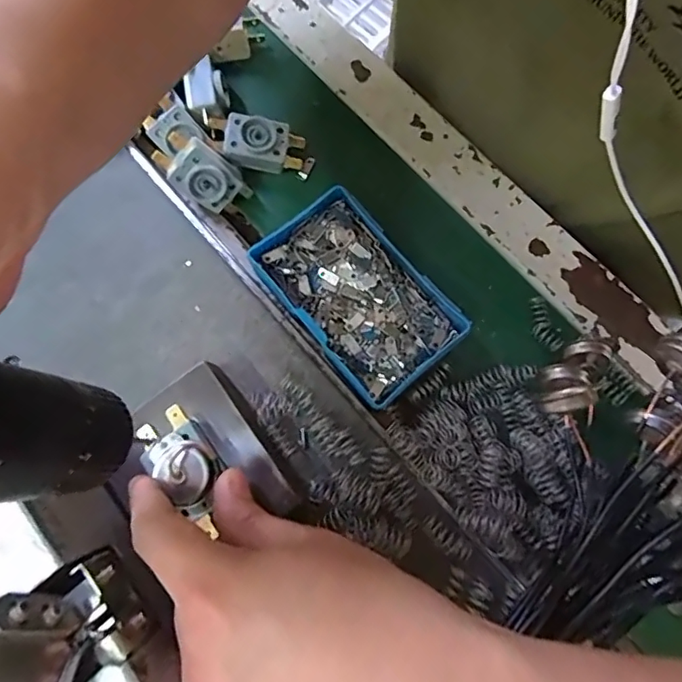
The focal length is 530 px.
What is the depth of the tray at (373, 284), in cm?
30.5
